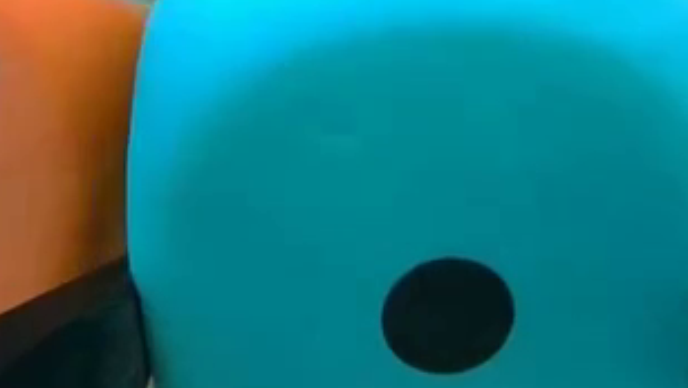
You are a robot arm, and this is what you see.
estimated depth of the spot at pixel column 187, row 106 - 8.7 centimetres
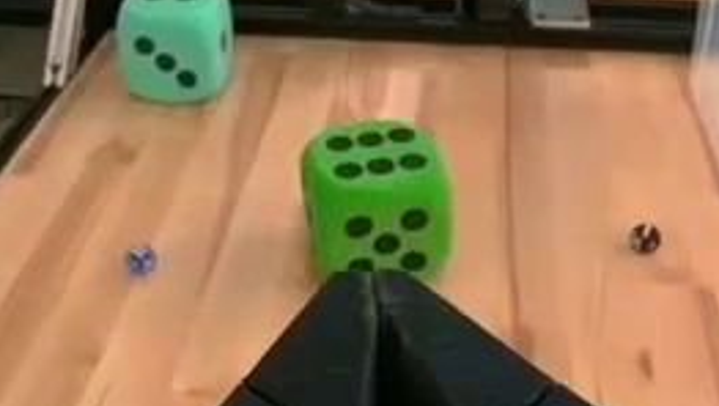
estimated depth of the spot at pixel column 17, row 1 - 85.7 centimetres
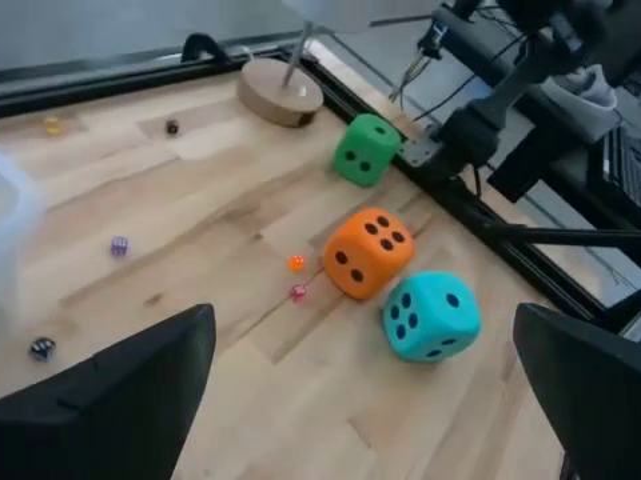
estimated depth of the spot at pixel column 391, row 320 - 50.5 centimetres
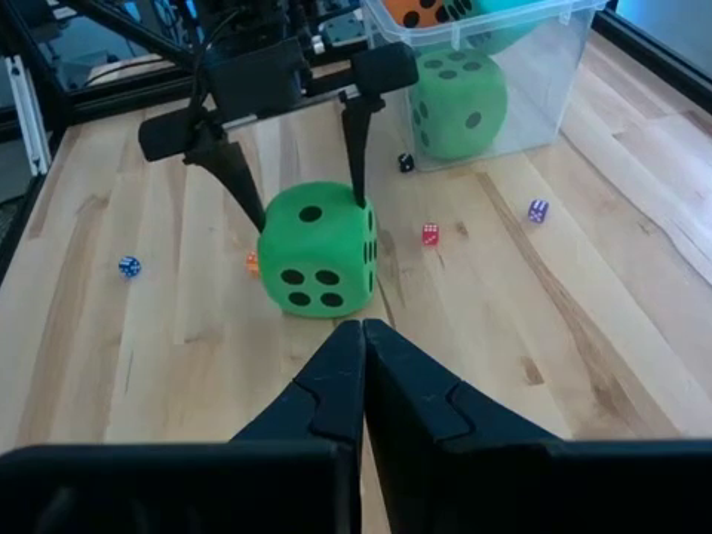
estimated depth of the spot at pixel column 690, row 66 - 52.5 centimetres
